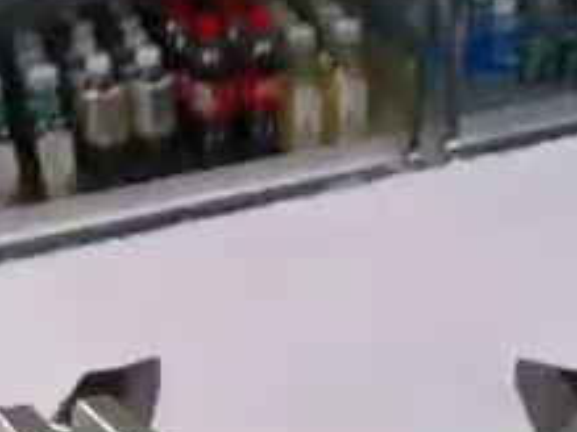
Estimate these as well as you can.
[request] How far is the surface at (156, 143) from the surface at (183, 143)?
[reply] 4.1 cm
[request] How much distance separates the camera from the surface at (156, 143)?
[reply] 121.9 cm
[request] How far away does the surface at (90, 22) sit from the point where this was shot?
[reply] 125.1 cm
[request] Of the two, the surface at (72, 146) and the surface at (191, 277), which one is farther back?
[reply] the surface at (72, 146)
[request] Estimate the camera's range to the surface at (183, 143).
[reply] 124.1 cm
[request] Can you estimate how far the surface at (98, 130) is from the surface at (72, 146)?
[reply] 5.3 cm
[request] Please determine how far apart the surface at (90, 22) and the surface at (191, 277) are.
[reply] 95.9 cm
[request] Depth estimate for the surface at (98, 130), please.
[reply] 117.3 cm
